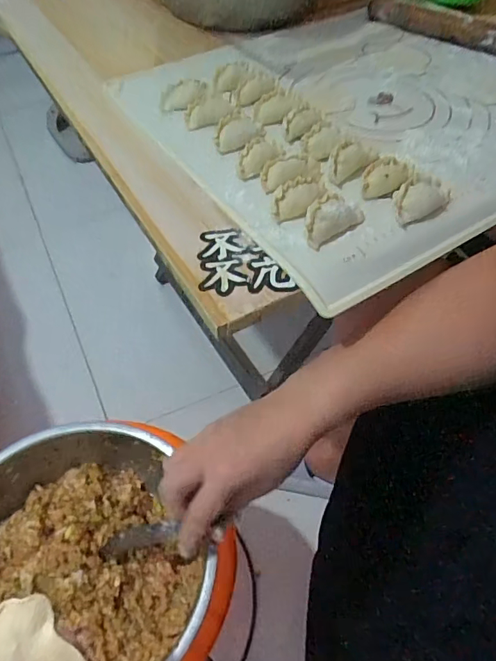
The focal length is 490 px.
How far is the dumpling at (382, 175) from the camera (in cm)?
43.3
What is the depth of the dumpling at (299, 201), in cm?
41.4
